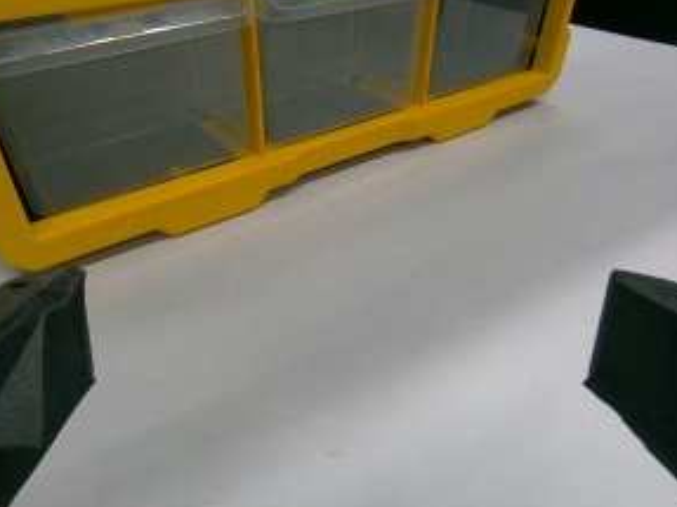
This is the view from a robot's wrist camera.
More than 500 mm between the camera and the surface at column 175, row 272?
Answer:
no
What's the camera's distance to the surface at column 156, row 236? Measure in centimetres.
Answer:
~26 cm
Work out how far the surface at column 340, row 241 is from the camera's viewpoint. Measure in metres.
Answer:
~0.26 m
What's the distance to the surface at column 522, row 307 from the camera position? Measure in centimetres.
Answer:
~22 cm
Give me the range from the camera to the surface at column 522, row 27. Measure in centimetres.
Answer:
~37 cm
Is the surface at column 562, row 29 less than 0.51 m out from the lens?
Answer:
yes
